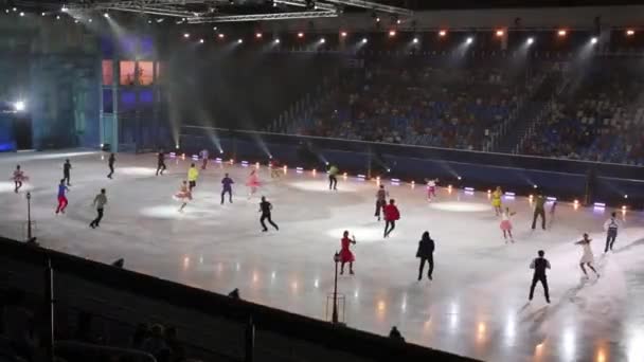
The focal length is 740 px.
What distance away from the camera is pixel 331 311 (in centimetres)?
1445

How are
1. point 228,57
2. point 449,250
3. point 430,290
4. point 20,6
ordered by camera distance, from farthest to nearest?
point 228,57
point 20,6
point 449,250
point 430,290

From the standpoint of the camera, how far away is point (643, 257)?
2002cm

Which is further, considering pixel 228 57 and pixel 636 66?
pixel 228 57

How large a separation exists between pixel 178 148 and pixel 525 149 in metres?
19.7

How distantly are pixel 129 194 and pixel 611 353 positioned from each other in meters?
20.0

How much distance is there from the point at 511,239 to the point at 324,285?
25.7 feet

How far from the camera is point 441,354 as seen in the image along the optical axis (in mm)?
5188

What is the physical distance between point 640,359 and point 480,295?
4.09 metres

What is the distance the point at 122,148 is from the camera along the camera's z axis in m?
43.4

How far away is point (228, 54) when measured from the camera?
47531mm

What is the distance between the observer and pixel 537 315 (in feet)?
47.4

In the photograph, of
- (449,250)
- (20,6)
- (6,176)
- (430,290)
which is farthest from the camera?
(20,6)

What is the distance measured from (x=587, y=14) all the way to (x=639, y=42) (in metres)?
2.96

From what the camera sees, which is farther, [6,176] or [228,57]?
[228,57]

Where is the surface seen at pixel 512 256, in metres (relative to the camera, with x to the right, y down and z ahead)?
(5.06, 2.02, 19.73)

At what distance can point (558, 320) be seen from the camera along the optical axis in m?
14.2

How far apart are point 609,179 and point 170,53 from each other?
27.3 metres

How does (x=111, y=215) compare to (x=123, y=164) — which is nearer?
(x=111, y=215)

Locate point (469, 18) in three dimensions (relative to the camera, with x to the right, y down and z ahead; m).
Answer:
(7.56, -8.32, 37.91)

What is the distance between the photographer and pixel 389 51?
43875mm

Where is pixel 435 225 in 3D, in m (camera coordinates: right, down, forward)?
(3.62, 1.43, 23.58)

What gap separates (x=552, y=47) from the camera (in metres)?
38.7
